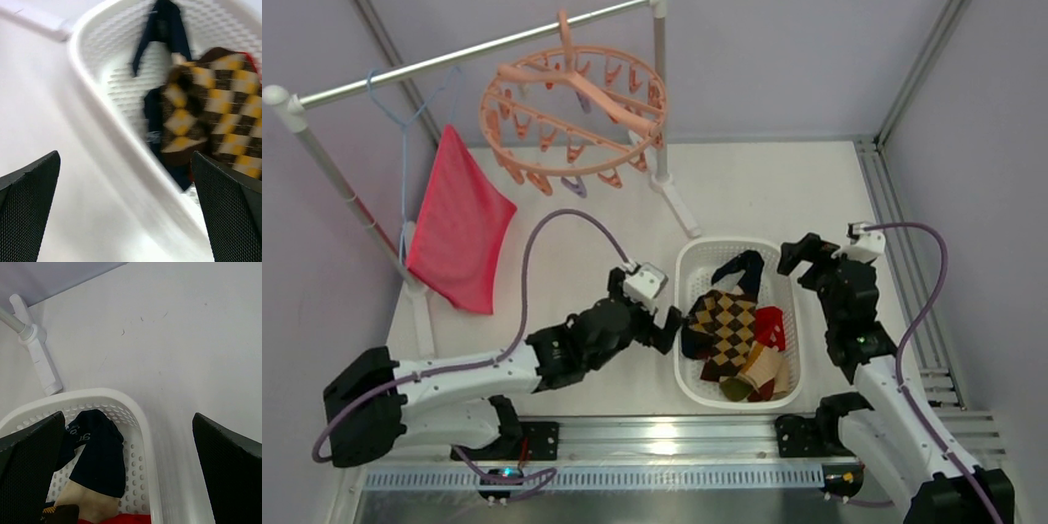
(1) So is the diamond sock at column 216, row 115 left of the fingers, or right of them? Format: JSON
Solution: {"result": "right"}
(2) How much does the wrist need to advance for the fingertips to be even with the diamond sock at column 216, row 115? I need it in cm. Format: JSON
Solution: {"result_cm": 7.0}
